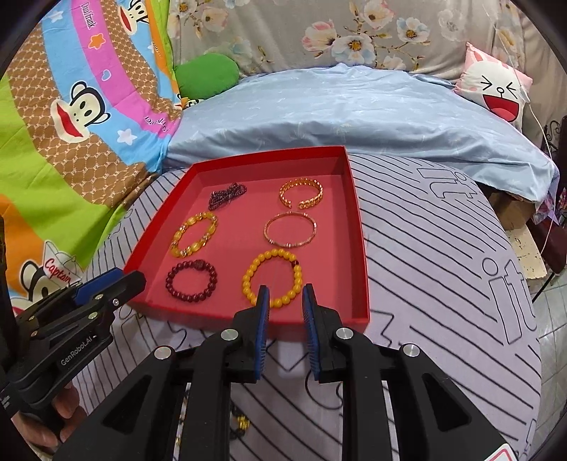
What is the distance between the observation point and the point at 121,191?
37.4 centimetres

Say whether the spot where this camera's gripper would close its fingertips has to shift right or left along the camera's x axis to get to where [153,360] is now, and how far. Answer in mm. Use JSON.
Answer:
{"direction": "left", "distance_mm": 47}

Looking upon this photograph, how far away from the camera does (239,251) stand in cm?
24.1

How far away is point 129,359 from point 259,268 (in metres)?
0.184

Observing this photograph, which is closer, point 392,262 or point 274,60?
point 392,262

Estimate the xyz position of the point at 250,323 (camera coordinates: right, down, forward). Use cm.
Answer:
(-1.4, 3.6, 8.9)

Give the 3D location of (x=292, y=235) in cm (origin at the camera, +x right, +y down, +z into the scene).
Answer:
(0.8, -0.4, 24.3)

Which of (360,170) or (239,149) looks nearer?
(360,170)

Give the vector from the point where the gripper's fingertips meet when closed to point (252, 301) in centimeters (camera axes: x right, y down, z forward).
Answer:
(-3.0, 2.0, 6.3)

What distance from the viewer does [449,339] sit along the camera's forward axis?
0.133 metres

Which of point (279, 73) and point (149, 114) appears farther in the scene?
point (279, 73)

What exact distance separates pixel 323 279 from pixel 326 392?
0.102 meters

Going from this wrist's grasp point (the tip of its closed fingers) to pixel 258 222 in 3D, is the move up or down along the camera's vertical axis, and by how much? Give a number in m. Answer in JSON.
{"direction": "up", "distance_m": 0.057}

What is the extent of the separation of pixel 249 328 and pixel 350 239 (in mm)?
165

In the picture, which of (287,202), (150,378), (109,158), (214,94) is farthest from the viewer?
(214,94)

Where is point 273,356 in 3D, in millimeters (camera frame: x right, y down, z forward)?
(-9, 96, 161)

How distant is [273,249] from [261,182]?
13.7 cm

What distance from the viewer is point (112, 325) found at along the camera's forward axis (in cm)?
19.8

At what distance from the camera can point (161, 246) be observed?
0.820 ft

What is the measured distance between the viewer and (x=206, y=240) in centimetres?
25.9

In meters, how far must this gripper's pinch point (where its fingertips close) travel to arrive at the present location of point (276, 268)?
0.089

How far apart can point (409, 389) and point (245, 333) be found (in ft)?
0.214

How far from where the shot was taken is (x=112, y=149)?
1.260 feet

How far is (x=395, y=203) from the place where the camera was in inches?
9.79

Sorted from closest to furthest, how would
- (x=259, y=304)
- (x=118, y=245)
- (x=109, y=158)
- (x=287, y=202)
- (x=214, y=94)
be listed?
(x=259, y=304) < (x=287, y=202) < (x=118, y=245) < (x=109, y=158) < (x=214, y=94)

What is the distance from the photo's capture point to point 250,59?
2.800ft

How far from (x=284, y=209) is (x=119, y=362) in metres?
0.280
